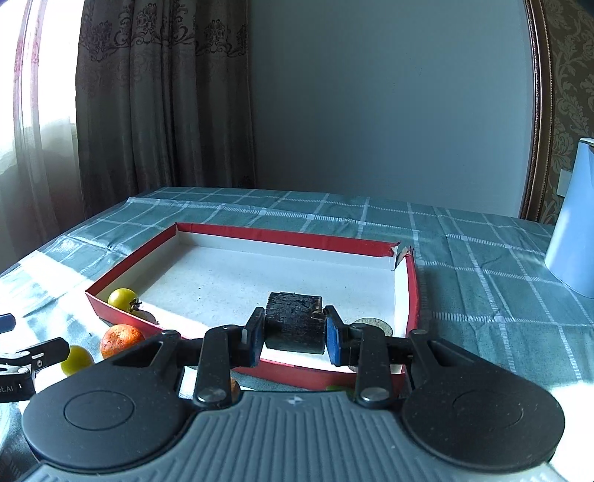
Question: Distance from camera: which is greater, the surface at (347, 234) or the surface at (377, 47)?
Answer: surface at (377, 47)

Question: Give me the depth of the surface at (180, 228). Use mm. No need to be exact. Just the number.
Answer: 380

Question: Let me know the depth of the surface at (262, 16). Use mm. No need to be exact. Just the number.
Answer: 972

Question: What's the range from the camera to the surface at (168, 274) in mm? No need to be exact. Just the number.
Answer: 319

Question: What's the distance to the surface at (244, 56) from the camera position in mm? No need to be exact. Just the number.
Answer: 1086

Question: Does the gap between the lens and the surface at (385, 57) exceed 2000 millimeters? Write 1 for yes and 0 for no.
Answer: 0

